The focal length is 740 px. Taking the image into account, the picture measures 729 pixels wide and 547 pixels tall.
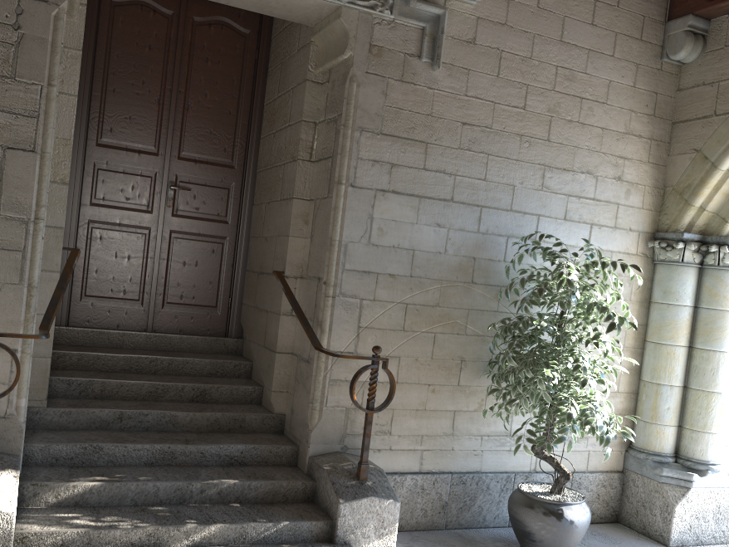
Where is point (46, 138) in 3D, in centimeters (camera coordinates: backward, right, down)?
(-300, -130, -55)

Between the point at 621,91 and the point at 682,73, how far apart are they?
0.45 metres

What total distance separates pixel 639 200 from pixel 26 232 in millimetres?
3263

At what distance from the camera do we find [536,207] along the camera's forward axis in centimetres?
401

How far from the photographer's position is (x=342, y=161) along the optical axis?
355 centimetres

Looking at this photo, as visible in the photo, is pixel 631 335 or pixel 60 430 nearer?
pixel 60 430

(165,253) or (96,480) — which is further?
(165,253)

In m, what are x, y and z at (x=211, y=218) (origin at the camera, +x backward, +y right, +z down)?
(-4.49, -0.94, -0.33)

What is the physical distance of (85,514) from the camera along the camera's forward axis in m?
2.92

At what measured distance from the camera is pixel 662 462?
4.18 m

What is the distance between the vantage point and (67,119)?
11.1 ft

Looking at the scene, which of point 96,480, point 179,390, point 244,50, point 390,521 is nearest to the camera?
point 96,480

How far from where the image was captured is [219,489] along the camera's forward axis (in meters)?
3.24

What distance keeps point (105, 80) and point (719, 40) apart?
3442mm

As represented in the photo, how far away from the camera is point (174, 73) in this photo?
4338mm

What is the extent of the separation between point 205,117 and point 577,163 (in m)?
2.18

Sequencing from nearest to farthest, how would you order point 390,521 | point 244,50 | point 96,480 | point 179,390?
point 96,480 < point 390,521 < point 179,390 < point 244,50

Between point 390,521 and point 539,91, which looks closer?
point 390,521

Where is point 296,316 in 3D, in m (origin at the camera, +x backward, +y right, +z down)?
(-3.59, -0.33, 0.21)

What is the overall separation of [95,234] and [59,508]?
1.76m

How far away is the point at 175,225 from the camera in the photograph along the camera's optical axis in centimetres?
439

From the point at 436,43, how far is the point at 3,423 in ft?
8.63

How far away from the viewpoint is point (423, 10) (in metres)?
3.64
